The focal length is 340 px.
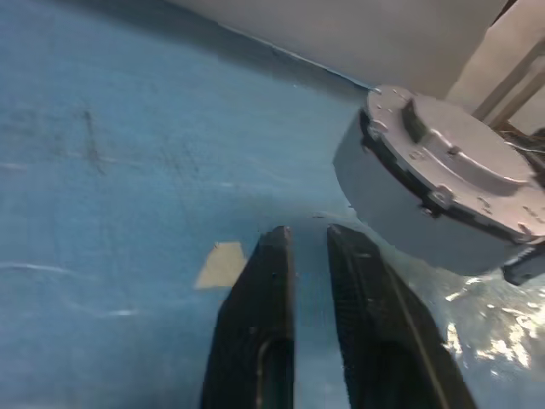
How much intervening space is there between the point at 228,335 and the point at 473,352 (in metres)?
0.205

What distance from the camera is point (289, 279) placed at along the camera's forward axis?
0.230 feet

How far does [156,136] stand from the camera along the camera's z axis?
218 millimetres

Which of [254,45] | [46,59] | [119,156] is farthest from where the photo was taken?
[254,45]

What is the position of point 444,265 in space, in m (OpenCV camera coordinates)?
(0.070, 0.023, 0.134)

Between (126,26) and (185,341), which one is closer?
(185,341)

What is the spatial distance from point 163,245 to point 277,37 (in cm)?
45.7

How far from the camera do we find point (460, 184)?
0.412ft

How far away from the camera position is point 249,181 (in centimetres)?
22.6

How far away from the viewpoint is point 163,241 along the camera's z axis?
15.7cm

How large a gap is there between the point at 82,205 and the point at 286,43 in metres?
0.468

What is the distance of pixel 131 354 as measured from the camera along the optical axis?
0.373 feet

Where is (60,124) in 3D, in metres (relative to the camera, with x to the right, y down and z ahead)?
(-0.117, -0.046, 0.185)

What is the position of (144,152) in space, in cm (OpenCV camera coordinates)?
(-7.6, -3.3, 20.0)

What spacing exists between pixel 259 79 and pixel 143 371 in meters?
0.358

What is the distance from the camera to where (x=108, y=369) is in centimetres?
10.7

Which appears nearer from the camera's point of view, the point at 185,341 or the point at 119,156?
the point at 185,341

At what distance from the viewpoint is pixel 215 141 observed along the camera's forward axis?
0.247 meters

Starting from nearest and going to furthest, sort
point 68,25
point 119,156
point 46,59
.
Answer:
point 119,156 < point 46,59 < point 68,25

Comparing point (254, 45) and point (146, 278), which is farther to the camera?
point (254, 45)

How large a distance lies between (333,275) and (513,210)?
9.1cm

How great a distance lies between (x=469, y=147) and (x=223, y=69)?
0.298 metres

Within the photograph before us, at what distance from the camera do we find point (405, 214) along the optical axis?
0.425 ft
